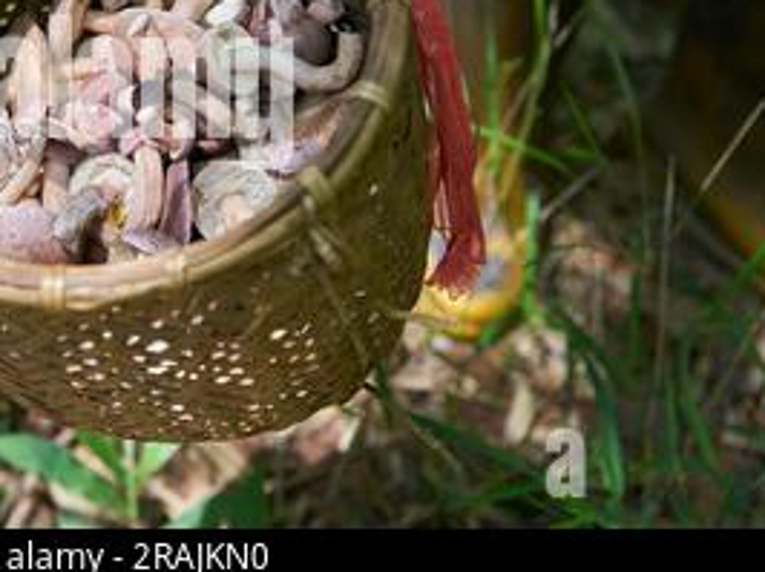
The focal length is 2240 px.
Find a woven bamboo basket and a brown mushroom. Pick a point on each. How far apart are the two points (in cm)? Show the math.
Woven bamboo basket: pixel (194, 297), depth ≈ 75.5 cm
Brown mushroom: pixel (30, 84), depth ≈ 89.9 cm
Difference in the image plane ≈ 9.7 cm
Depth difference = 89.9 - 75.5 = 14.4 cm
Straight-line distance = √(difference in the image plane² + depth difference²) = √(9.7² + 14.4²) = 17.4 cm
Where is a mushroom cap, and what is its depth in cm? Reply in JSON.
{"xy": [21, 234], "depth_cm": 83.0}
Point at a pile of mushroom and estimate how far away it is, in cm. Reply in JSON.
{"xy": [145, 102], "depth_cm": 87.4}
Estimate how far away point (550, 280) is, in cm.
111.5
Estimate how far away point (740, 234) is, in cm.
112.1
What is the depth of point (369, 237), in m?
0.784
